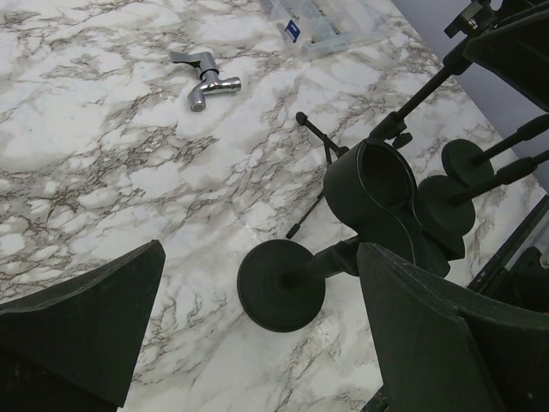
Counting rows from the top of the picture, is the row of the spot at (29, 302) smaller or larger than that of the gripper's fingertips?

Larger

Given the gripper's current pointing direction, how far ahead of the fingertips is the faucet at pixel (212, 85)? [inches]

About 13.6 inches

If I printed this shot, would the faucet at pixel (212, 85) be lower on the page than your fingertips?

No

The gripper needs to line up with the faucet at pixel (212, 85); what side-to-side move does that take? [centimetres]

8.2 centimetres to the left

